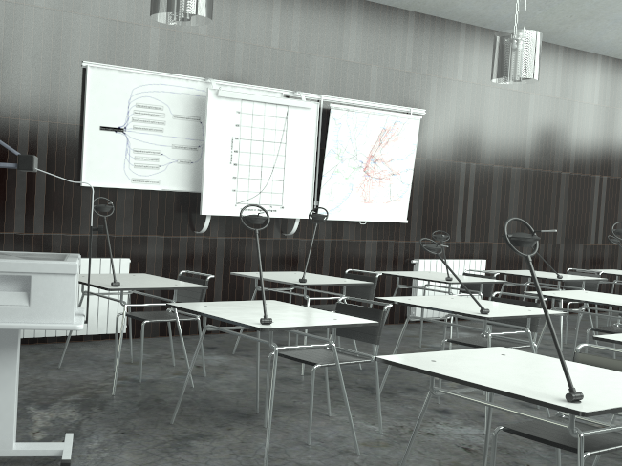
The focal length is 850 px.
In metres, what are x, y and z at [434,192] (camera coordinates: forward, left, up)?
(9.17, -1.31, 0.43)

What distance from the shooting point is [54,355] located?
6155mm

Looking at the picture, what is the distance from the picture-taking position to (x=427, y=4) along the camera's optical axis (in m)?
8.75

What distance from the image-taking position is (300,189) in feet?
25.5

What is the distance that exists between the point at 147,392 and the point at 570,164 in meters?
7.08

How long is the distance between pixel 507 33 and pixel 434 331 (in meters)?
3.22

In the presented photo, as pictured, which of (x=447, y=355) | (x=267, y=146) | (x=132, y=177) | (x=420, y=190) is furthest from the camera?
(x=420, y=190)

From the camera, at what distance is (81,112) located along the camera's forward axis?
6.67m

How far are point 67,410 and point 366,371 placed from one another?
94.6 inches

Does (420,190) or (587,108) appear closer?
(420,190)

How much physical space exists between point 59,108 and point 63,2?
833 mm

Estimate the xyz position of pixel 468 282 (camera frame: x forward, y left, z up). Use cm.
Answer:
(688, -126, -39)

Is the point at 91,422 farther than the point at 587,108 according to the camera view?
No

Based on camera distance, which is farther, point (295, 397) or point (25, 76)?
point (25, 76)

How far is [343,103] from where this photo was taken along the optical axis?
27.4 ft

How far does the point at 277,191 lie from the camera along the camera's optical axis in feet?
25.0

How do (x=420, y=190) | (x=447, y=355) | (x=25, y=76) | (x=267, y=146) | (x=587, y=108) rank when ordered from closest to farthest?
(x=447, y=355) < (x=25, y=76) < (x=267, y=146) < (x=420, y=190) < (x=587, y=108)

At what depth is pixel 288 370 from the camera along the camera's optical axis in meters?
6.12

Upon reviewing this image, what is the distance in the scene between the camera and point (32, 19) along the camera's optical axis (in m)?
6.40

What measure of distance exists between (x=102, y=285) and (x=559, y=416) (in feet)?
9.23

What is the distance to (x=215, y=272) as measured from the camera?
7541mm

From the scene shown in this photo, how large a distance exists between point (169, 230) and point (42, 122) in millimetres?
1422

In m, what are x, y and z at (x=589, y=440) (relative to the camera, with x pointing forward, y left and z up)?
(3.12, -1.00, -0.75)
